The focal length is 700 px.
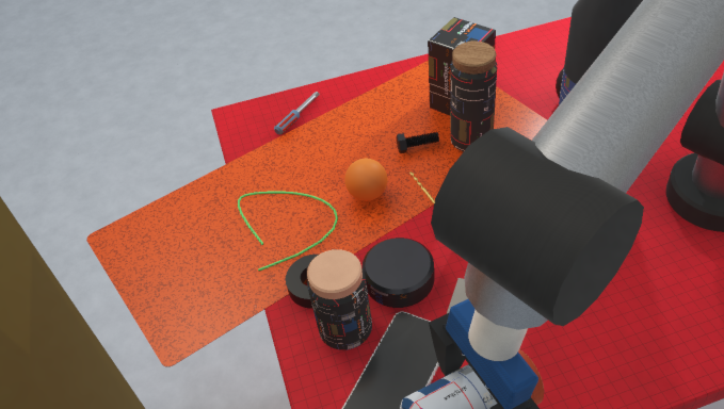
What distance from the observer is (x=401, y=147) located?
0.981 m

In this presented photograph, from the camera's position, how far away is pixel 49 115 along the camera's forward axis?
2.526 metres

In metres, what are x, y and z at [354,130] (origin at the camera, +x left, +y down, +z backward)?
(0.011, -0.110, -1.040)

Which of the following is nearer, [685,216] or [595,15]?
[595,15]

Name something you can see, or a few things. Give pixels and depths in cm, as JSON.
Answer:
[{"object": "bolt", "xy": [415, 141], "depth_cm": 98.7}, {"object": "phone", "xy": [391, 378], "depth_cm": 74.4}, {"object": "jar", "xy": [339, 299], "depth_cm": 71.4}]

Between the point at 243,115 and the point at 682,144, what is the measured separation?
63.3cm

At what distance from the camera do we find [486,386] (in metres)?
0.555

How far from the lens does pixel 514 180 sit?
410 mm

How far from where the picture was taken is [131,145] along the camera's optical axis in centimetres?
237.1

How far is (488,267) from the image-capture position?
426 mm

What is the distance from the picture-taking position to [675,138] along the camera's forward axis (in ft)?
3.169

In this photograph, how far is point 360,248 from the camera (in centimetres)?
88.2

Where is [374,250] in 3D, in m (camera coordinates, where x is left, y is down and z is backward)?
(-0.015, 0.056, -0.833)

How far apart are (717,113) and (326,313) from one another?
1.615ft

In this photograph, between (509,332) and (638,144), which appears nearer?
(638,144)

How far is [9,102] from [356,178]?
2156 mm

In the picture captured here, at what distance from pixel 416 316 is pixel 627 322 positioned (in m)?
0.238
